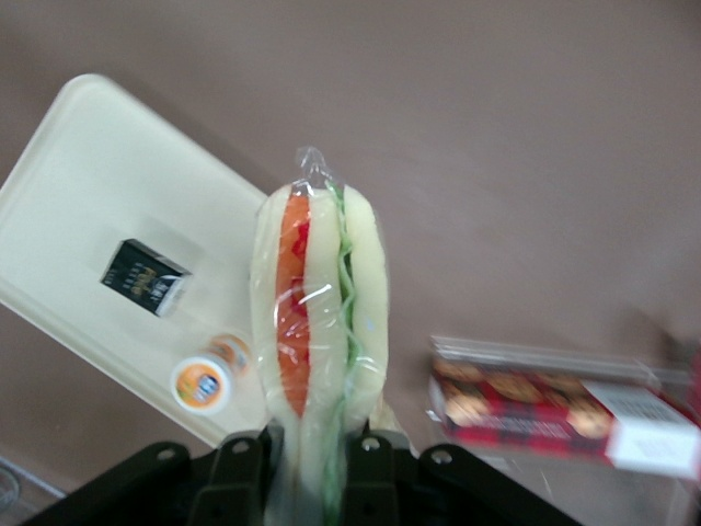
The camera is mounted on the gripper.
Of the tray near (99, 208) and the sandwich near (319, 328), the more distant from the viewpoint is the tray.
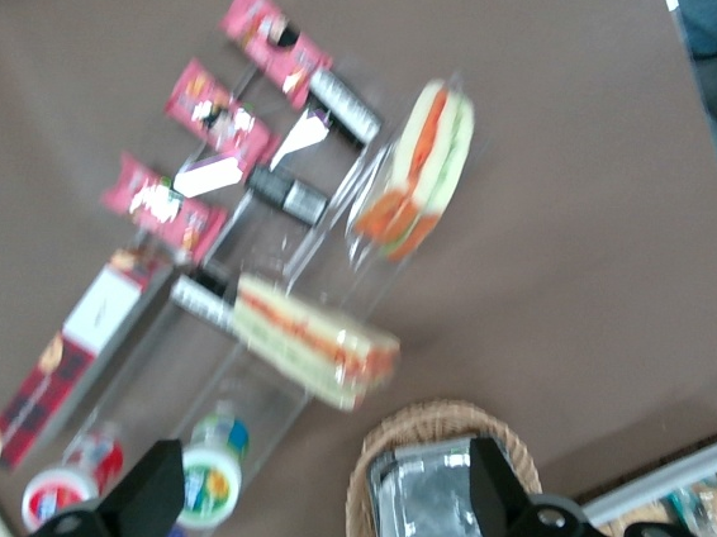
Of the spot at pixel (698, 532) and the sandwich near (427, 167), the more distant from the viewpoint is the spot at pixel (698, 532).
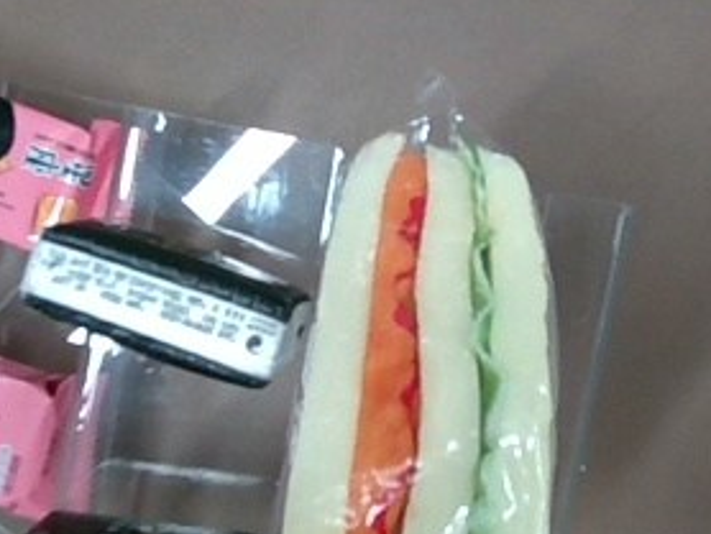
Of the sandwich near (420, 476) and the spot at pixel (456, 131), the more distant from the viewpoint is the spot at pixel (456, 131).
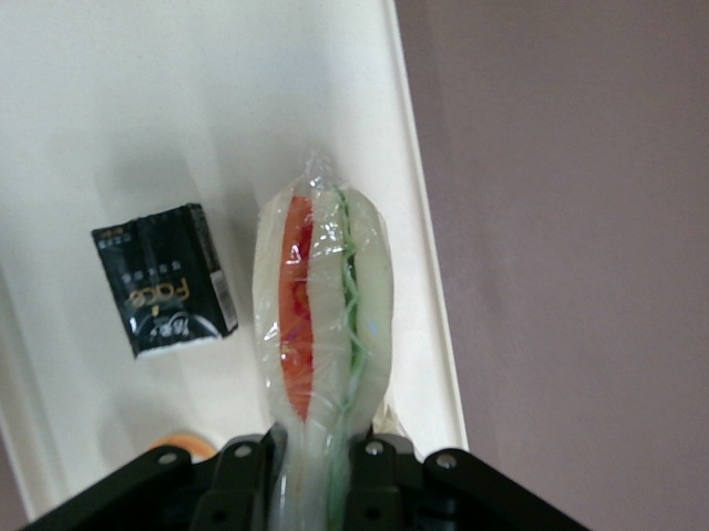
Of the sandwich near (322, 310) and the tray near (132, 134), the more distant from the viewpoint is the tray.
